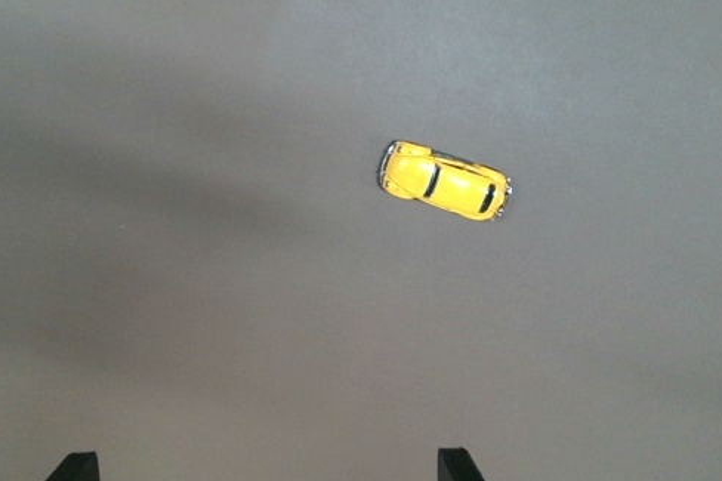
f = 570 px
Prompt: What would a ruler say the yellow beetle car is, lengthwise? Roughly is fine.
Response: Around 4 in, longest side.

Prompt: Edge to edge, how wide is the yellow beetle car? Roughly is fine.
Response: About 2 in.

